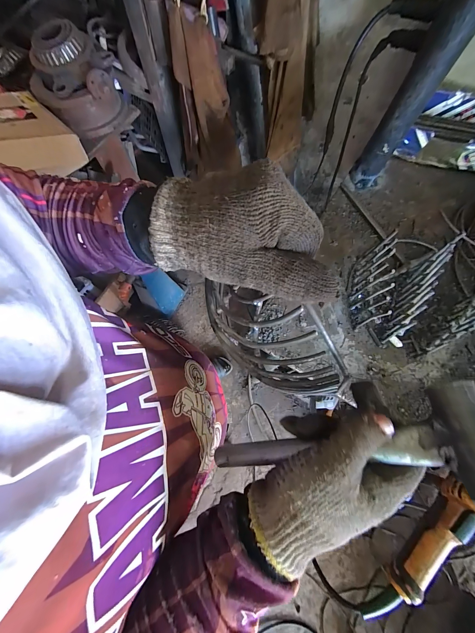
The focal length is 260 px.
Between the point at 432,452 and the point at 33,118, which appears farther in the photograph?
the point at 33,118

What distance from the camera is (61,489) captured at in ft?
0.463

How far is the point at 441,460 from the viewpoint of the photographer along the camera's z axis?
0.571 ft

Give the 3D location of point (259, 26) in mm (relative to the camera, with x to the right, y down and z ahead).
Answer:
(62, -799, 705)

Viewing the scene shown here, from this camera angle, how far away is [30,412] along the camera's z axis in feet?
0.474

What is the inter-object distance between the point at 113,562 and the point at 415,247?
0.612m

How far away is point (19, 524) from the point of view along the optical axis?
12.5 cm

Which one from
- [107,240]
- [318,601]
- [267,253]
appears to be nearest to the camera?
[267,253]

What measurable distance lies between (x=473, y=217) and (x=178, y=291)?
1.164 m

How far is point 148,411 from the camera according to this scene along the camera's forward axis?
9.53 inches

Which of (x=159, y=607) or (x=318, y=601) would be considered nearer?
(x=159, y=607)

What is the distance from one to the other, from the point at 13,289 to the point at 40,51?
0.854 meters

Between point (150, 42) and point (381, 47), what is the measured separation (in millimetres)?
592

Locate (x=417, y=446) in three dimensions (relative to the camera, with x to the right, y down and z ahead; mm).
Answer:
(128, 93, 182)

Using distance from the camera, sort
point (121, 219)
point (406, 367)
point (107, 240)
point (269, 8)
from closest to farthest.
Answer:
1. point (121, 219)
2. point (107, 240)
3. point (406, 367)
4. point (269, 8)

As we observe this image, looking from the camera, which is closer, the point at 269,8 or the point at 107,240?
the point at 107,240

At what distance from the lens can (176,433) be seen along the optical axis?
0.261 m

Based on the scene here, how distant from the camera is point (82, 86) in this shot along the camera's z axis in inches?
26.23

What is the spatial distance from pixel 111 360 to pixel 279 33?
91.3 centimetres

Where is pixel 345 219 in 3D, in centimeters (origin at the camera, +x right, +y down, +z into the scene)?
(21.7, -19.4, 51.3)

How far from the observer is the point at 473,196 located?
1.710ft

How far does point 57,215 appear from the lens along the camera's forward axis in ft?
0.809

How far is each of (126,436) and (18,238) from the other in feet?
0.573
